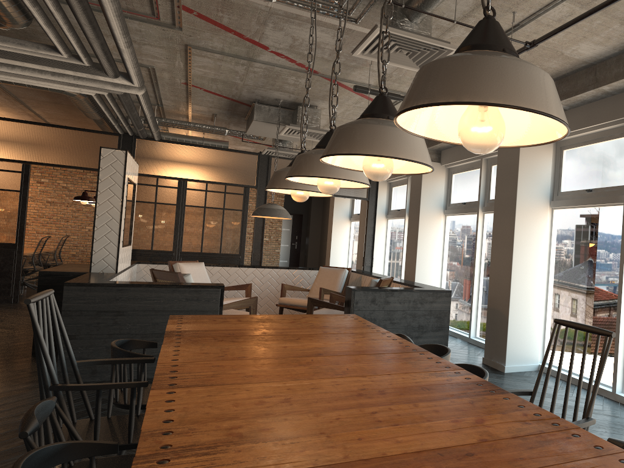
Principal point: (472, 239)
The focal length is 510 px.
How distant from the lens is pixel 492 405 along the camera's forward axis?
1701 millimetres

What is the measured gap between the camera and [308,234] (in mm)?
15498

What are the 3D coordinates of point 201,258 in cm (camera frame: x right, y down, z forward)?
(-494, 36, 924)

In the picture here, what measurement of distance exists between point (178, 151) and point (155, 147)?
1.04 ft

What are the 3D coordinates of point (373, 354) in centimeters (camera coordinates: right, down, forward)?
(-46, 54, 237)

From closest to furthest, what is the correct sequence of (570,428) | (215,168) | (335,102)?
(570,428) < (335,102) < (215,168)

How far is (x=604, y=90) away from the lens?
474 cm

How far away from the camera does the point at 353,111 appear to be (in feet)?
22.8

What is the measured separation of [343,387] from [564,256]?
4.10m

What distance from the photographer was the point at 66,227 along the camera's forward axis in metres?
11.2

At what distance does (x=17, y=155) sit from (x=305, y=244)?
9.22 m

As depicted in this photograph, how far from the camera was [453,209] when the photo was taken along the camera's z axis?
8058 millimetres

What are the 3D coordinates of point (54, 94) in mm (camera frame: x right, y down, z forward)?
(-5885, -2029, 7125)

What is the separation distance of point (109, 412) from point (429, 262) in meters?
5.96

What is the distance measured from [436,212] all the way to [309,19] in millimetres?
4293

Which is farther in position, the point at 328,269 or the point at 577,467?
the point at 328,269

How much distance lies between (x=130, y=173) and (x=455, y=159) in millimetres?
4158

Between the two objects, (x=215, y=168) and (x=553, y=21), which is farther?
(x=215, y=168)

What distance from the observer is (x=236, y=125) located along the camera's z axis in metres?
8.34

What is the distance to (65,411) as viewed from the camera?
188 cm

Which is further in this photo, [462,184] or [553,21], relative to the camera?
[462,184]

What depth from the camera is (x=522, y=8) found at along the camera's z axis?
147 inches

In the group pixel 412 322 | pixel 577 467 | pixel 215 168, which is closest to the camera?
pixel 577 467
